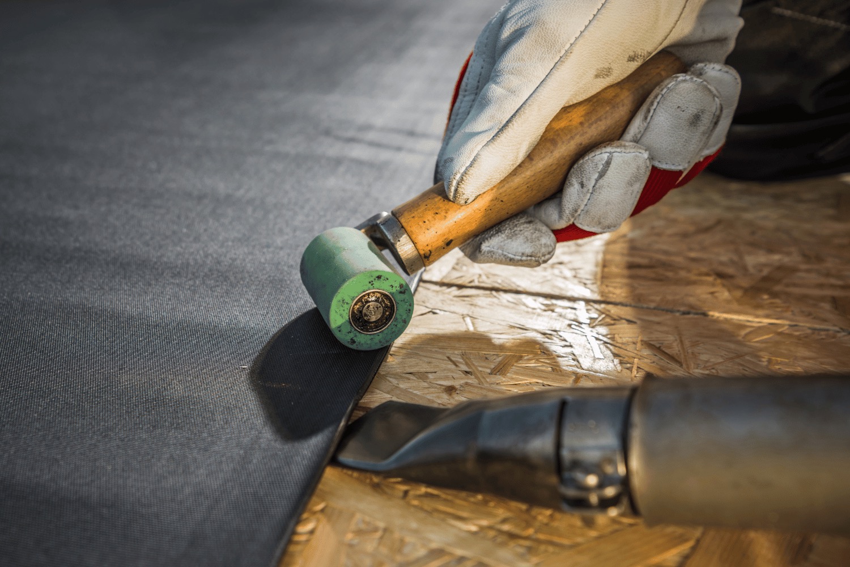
Find which of the metal nozzle and the surface at [608, 336] lies farther from the camera.
The surface at [608, 336]
In this picture, how far from the camera is the wooden tool handle? Answer in inches.
~11.8 inches
Range to the surface at [542, 238]? Answer in inches.
~12.4 inches
For my depth test, please say which of the green rubber roller and the metal clamp band near [595, 451] is the farther object.
The green rubber roller
Checking: how far is the surface at [279, 295] from my camera right now? Answer in inches.
~13.4 inches
How far away does the surface at [772, 130] sit from the point where this was shot? Answer in inches.
~16.3 inches
